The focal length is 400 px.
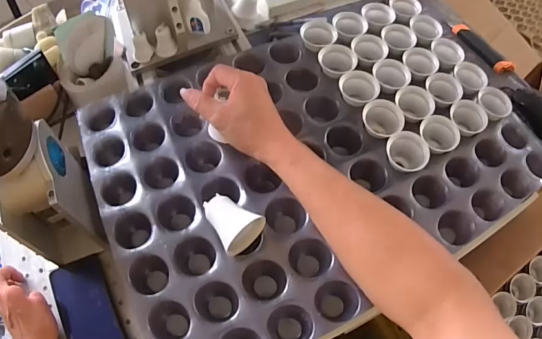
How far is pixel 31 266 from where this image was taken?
1.446 feet

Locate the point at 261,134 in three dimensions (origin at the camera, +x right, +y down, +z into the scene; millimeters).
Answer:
(-10, -35, 408)

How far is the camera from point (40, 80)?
0.49m

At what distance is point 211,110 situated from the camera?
0.42 metres

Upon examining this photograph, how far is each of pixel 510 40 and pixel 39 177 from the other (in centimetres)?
154.6

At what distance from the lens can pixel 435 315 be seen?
0.31 meters

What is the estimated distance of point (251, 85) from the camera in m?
0.42

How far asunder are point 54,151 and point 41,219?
112mm

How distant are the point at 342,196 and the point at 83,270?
12.46 inches

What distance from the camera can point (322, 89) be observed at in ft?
1.68

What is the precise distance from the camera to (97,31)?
50.0 centimetres

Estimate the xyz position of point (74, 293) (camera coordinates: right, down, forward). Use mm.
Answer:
(-236, 152, 417)

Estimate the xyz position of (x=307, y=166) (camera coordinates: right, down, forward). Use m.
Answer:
(0.036, -0.003, 0.386)

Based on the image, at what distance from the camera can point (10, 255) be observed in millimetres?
448

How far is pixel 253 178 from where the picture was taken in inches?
17.96
